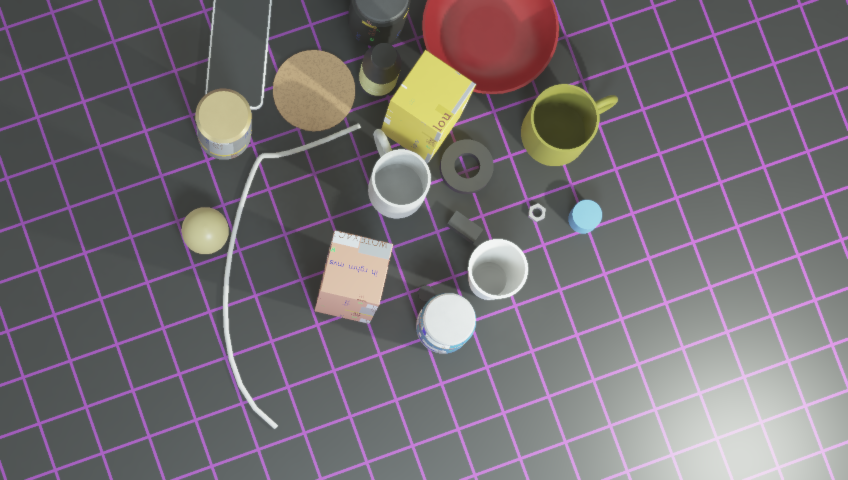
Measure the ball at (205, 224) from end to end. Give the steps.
True size ≈ 5.5 cm
Edges: (205, 207), (205, 253)
Size in the image = 253 - 207 = 46 px
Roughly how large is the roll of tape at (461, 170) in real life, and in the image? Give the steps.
True size ≈ 6.7 cm
Edges: (447, 185), (485, 147)
Size in the image = √((485 - 447)² + (185 - 147)²) = 54 px
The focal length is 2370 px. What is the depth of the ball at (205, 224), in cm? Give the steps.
Distance from the camera = focal length × true size / size in the image = 2370 × 5.5 / 46 = 283.4 cm
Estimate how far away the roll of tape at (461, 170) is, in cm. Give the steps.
Distance from the camera = focal length × true size / size in the image = 2370 × 6.7 / 54 = 294.1 cm
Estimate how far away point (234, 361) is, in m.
2.87
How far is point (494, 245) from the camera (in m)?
2.82
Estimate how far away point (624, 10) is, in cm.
297.0
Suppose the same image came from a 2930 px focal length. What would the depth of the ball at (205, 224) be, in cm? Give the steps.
Distance from the camera = focal length × true size / size in the image = 2930 × 5.5 / 46 = 350.3 cm
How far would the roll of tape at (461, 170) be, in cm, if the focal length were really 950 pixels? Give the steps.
Distance from the camera = focal length × true size / size in the image = 950 × 6.7 / 54 = 117.9 cm
